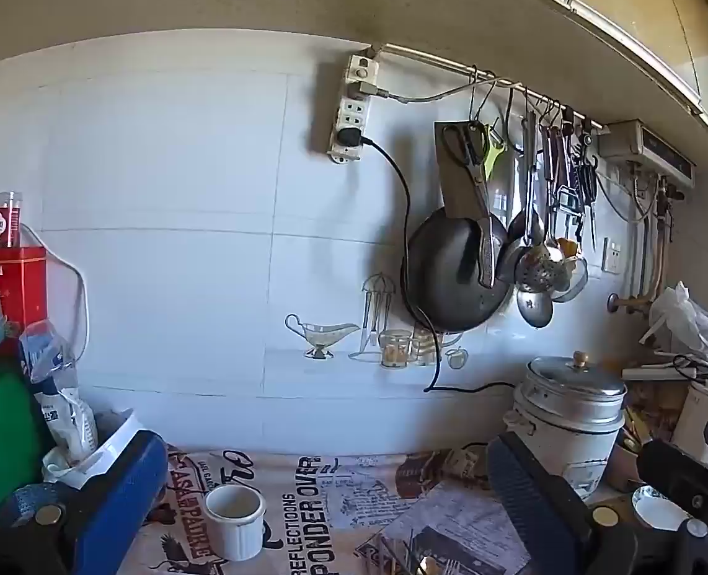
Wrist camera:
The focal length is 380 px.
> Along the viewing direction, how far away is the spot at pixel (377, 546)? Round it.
20 inches
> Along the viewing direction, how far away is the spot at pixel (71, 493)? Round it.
15 inches
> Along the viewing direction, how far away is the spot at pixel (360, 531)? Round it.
21 inches
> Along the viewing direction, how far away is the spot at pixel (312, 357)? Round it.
27 inches
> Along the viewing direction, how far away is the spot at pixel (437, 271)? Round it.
25 inches
